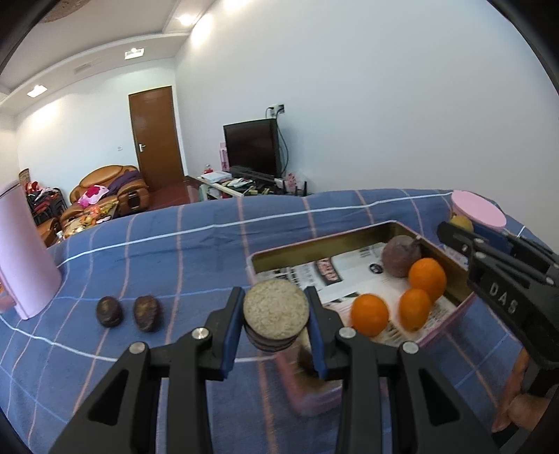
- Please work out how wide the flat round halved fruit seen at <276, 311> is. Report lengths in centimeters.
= 3.0
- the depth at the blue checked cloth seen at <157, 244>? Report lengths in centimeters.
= 26.5
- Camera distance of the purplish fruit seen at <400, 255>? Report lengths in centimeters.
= 20.3
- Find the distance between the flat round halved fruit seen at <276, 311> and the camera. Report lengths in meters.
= 0.096
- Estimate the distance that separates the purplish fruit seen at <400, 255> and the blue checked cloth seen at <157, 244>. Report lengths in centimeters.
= 30.5
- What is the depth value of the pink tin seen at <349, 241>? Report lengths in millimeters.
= 247
